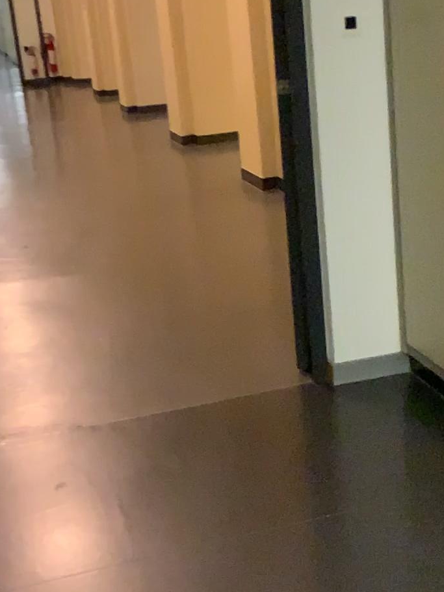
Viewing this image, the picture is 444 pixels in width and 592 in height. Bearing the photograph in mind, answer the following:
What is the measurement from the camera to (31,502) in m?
3.13

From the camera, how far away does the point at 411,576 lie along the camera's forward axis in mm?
2570

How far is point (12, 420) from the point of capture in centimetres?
376

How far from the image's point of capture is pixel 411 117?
3.30 meters

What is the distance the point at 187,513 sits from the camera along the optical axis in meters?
3.00

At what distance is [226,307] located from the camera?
476cm

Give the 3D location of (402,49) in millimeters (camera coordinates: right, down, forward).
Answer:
(580, -793, 3303)

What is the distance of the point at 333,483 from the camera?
10.1ft

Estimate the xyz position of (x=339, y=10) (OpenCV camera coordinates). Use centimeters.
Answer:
(39, -96, 346)

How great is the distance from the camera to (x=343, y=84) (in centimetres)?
354

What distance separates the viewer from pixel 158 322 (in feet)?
15.3

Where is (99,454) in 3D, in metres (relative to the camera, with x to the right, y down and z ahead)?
(-0.40, 0.52, 3.43)
